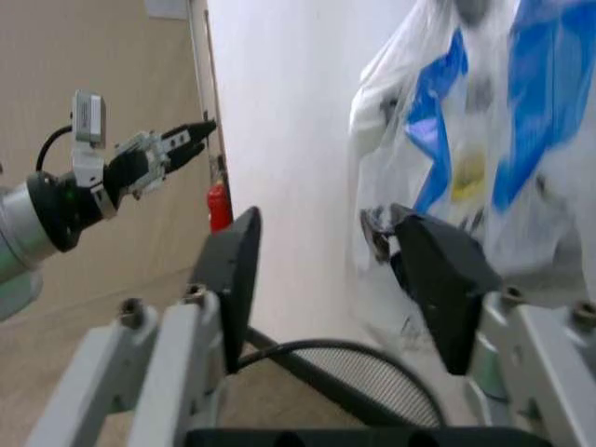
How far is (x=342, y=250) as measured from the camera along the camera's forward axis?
2.069ft

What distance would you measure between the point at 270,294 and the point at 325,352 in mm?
244

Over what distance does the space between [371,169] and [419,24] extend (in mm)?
156

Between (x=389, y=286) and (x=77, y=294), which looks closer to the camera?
(x=389, y=286)

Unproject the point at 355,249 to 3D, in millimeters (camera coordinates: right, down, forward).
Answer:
(96, 27, 488)

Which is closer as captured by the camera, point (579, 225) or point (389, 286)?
point (579, 225)

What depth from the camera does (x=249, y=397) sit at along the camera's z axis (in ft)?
2.589

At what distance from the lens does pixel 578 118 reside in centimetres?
28.1

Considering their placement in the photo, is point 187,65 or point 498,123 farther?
point 187,65

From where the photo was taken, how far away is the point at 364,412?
62.7cm

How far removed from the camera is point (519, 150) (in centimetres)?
33.1

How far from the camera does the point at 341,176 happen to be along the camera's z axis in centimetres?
60.2

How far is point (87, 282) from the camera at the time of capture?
208.6 cm

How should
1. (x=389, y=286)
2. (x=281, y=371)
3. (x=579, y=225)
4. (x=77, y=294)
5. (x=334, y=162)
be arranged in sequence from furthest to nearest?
(x=77, y=294) → (x=281, y=371) → (x=334, y=162) → (x=389, y=286) → (x=579, y=225)

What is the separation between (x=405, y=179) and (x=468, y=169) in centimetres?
8.2

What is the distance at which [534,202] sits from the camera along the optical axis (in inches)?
12.80

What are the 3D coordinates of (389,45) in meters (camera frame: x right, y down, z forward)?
(0.132, -0.190, 0.421)

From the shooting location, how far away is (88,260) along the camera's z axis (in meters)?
2.084

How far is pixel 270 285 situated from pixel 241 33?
535 millimetres

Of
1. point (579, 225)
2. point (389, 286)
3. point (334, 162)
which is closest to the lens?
point (579, 225)

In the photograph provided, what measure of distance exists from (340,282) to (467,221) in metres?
0.310

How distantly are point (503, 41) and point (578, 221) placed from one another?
16.3cm

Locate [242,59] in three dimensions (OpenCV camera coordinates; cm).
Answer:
(-14.8, -34.9, 84.0)
